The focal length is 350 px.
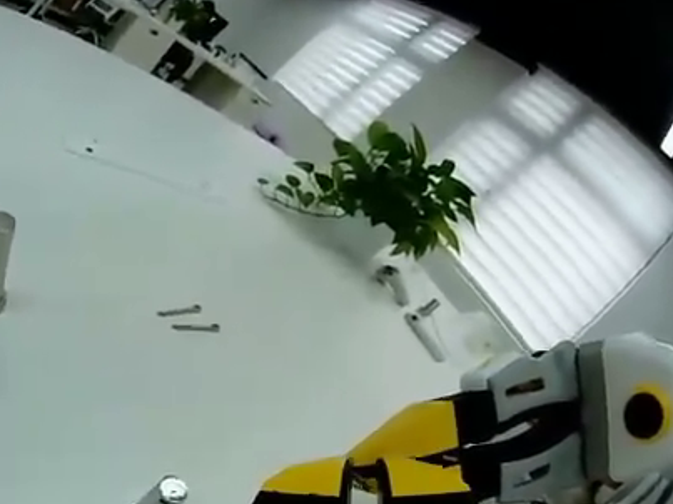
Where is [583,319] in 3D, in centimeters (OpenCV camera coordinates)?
(164.6, 39.6, 192.0)

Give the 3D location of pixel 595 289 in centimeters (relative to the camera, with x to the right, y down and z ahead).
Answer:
(173.1, 18.9, 191.5)

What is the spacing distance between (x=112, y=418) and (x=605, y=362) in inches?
10.85

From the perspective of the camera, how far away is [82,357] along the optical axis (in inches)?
7.18

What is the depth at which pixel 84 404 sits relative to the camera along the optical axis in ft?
0.52

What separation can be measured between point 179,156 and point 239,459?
508 mm

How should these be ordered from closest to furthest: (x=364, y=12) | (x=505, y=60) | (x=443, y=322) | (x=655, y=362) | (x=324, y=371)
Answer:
(x=655, y=362)
(x=324, y=371)
(x=443, y=322)
(x=505, y=60)
(x=364, y=12)

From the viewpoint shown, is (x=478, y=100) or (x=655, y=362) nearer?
(x=655, y=362)

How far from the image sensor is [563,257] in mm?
2061

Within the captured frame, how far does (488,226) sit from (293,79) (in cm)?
274.8

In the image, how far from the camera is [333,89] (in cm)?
339.1

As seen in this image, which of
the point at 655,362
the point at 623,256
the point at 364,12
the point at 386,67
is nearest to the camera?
the point at 655,362

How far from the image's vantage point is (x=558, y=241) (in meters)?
2.10

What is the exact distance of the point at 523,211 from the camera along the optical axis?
2.25 meters

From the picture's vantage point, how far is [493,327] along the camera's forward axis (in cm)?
138.0

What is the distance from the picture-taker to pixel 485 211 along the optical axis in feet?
7.84

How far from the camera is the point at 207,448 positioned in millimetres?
207

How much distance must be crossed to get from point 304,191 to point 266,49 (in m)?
4.33

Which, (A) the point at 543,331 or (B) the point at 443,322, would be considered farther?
(A) the point at 543,331

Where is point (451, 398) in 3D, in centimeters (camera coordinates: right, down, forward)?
(4.8, 5.9, 13.2)

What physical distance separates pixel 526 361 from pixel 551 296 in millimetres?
2351

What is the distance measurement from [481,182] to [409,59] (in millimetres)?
1555

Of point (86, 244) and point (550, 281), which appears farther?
point (550, 281)
